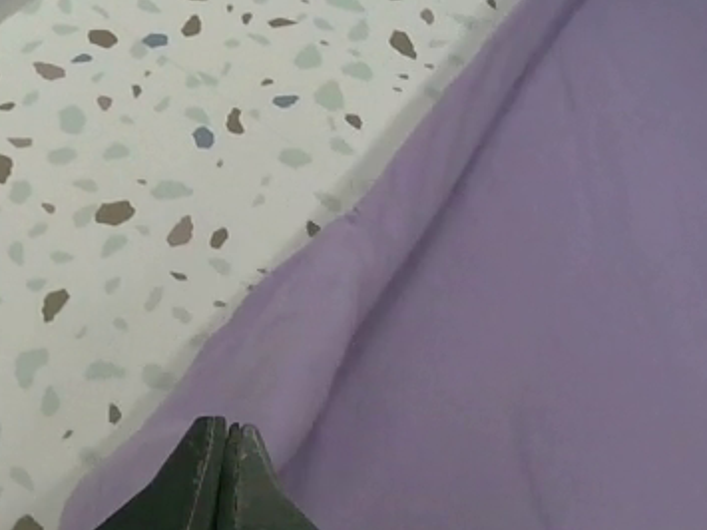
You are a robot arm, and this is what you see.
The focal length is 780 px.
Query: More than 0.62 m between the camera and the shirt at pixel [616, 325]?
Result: nope
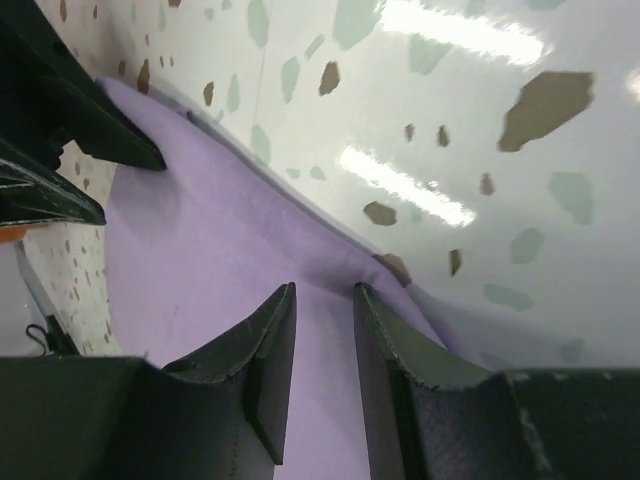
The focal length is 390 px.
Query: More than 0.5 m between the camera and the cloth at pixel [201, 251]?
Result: nope
